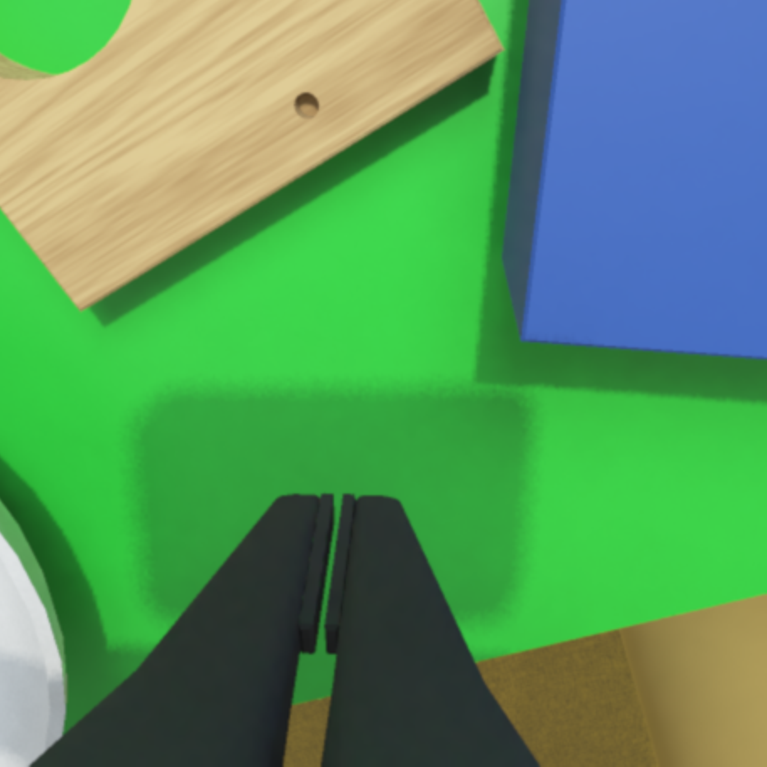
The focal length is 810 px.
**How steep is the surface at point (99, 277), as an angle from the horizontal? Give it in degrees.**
approx. 0°

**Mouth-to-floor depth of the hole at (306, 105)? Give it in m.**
approx. 0.005 m

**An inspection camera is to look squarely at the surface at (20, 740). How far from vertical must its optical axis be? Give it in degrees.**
approx. 53°

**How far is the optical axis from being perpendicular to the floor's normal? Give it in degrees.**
approx. 66°

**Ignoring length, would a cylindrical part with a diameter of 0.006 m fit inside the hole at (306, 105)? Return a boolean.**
false

